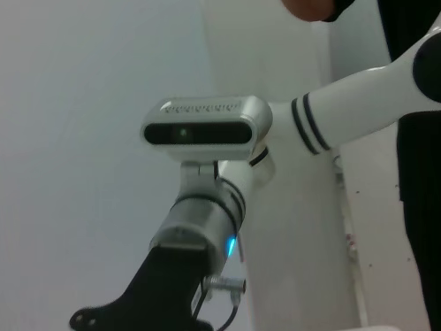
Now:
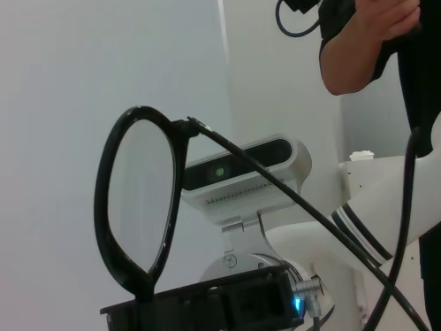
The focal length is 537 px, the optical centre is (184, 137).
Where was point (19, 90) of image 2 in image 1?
out of view
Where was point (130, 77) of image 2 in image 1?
[105, 24]
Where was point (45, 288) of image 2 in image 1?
[39, 232]
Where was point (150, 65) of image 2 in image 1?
[125, 12]
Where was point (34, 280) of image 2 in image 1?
[28, 226]
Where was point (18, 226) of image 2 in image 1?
[8, 175]
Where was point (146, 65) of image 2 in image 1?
[120, 11]
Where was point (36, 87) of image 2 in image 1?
[14, 39]
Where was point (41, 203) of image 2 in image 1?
[28, 152]
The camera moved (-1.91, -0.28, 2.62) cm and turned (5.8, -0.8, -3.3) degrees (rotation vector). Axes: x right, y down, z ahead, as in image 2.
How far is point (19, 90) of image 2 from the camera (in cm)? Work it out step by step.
Same point in image 1: out of view, so can't triangulate
Estimated depth ≈ 82.7 cm
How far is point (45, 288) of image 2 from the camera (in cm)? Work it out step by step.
Same point in image 1: (39, 232)
Lens distortion: small
Without the rotation = (39, 232) rotated by (-5.8, 0.8, 3.3) degrees = (37, 280)
Disparity in x = 37 - 45 = -8 px, too small to triangulate
Estimated depth ≈ 78.2 cm
